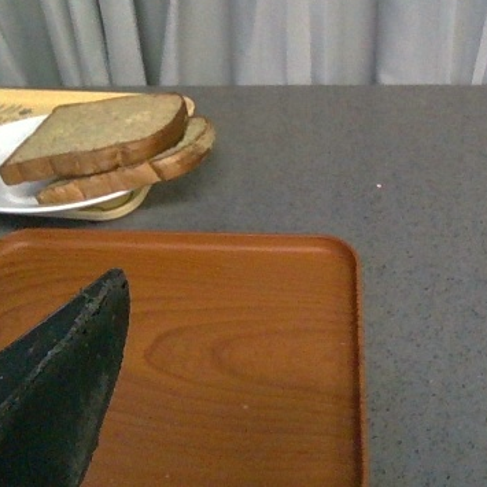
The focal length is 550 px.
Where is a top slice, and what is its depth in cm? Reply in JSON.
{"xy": [100, 136], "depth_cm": 46.7}
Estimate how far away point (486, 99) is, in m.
0.669
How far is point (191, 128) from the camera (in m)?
0.506
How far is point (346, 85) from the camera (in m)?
0.706
